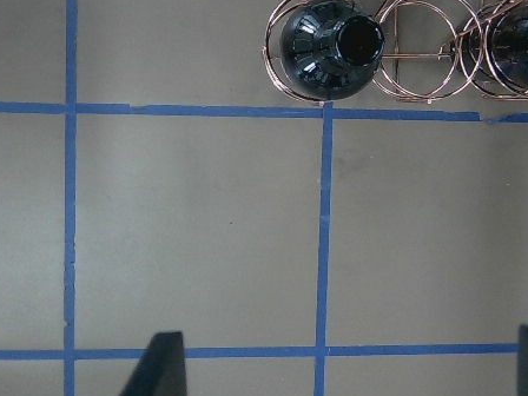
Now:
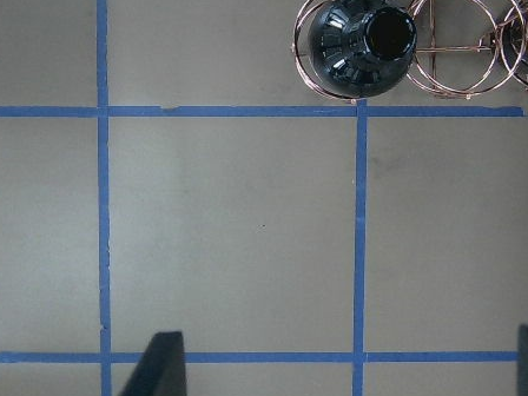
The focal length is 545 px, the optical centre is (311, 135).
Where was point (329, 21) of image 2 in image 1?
[300, 26]
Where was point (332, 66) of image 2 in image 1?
[303, 69]
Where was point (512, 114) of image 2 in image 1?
[469, 119]
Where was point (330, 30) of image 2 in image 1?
[302, 34]
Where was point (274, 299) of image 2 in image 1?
[239, 296]
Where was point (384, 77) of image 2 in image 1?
[352, 81]
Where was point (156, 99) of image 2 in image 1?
[125, 97]
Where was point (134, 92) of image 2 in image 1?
[103, 90]
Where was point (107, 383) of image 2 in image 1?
[70, 380]
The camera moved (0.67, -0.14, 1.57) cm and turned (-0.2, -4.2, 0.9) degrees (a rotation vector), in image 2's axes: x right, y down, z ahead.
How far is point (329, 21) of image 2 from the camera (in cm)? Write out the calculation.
In image 1: (300, 26)
Lens distortion: small
Without the rotation = (300, 26) rotated by (0.2, 4.2, -0.9) degrees = (338, 24)
Parallax in x = 338 - 329 = 9 px, too small to triangulate
Depth ~ 34.8 cm
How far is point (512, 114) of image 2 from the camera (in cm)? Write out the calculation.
In image 1: (469, 119)
Lens distortion: small
Without the rotation = (469, 119) rotated by (0.2, 4.2, -0.9) degrees = (513, 114)
Parallax in x = 513 - 512 = 1 px, too small to triangulate
Depth ~ 51.5 cm
